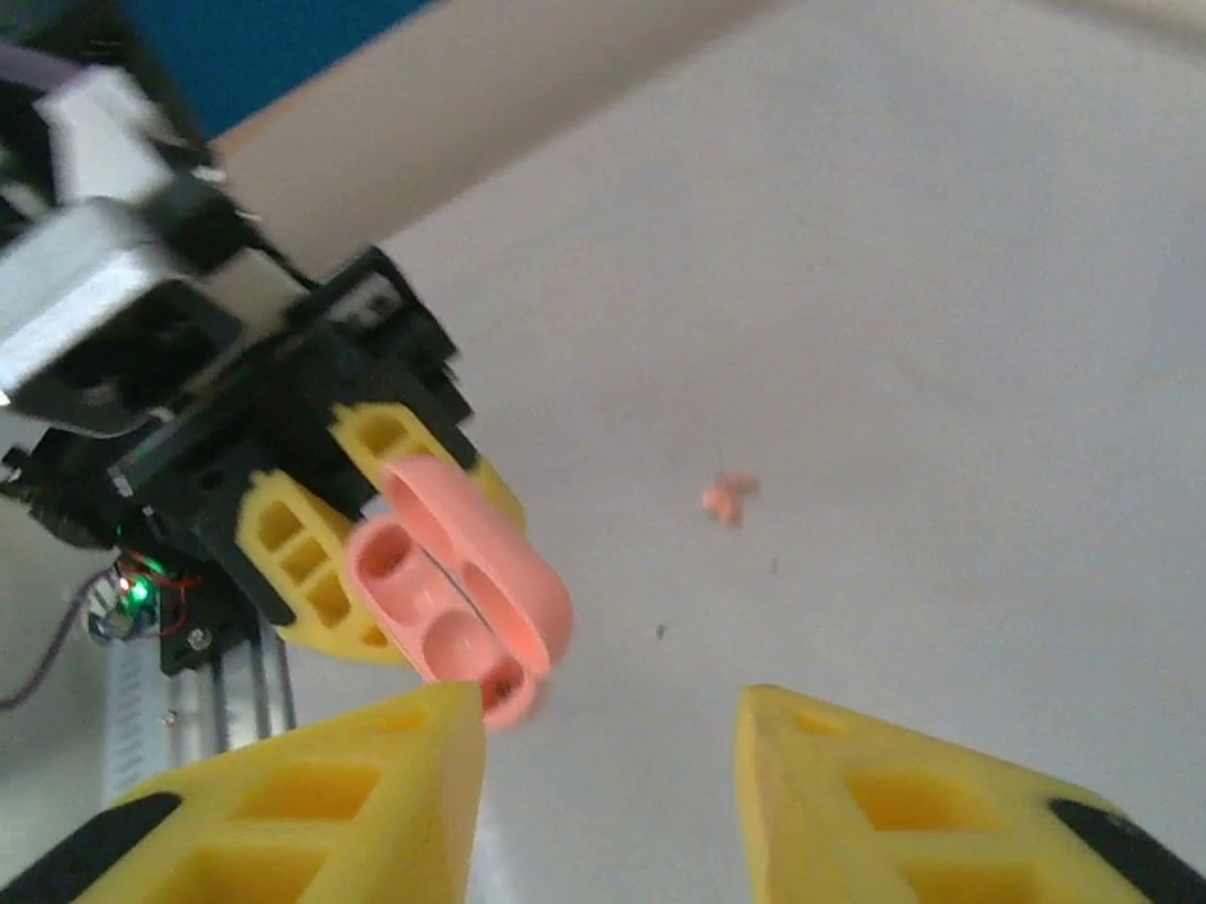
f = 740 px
Prompt: i need the depth for the salmon-pink charging case at pixel (x=445, y=573)
(in centimetres) Reply in plain English.
Response: 16.9 cm.

Prompt: Please check if the salmon-pink charging case at pixel (x=445, y=573)'s width goes beyond 6.8 cm.
Response: no

